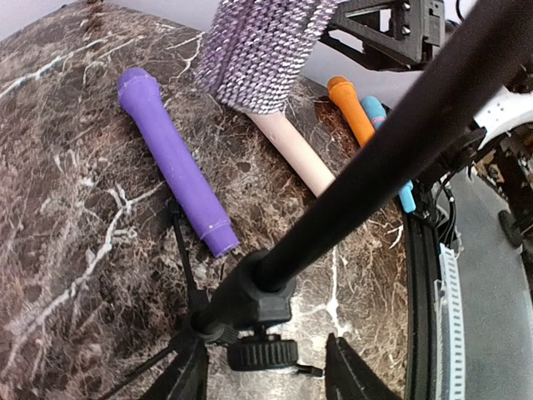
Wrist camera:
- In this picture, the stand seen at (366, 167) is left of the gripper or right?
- right
